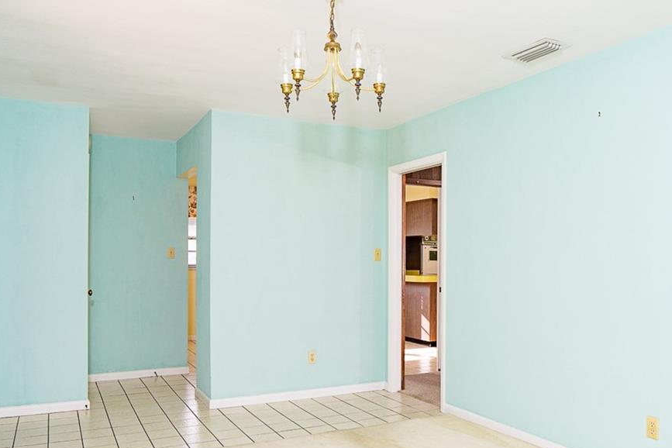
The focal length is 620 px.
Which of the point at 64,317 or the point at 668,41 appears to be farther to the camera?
the point at 64,317

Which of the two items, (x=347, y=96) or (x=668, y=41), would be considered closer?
(x=668, y=41)

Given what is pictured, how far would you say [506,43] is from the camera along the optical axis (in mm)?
3634

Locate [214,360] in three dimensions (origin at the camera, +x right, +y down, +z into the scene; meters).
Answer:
(-1.02, 1.17, 5.20)

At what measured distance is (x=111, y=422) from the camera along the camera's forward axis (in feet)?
15.8

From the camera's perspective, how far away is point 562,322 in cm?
390

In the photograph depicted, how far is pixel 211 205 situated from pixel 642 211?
3360 millimetres

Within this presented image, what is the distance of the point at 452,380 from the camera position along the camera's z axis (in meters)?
4.96

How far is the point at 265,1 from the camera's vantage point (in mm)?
3113

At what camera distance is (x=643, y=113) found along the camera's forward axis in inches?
136

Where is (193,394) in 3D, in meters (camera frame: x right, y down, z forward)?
(-1.34, 1.62, 5.77)

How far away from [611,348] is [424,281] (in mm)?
5334

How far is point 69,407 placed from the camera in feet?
17.0

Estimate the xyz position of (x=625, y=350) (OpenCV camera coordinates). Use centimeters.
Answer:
(168, 74, 345)

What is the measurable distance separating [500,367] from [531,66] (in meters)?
2.11

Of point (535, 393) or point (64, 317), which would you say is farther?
point (64, 317)

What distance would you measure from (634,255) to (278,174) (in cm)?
314

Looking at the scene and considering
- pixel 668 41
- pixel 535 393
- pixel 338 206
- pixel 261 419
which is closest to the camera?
pixel 668 41

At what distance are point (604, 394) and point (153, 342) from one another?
16.0 feet

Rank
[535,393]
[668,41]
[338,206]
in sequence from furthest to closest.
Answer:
[338,206] > [535,393] > [668,41]

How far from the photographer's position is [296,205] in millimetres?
5660

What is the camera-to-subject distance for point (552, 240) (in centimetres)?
402

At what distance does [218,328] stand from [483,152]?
2611mm
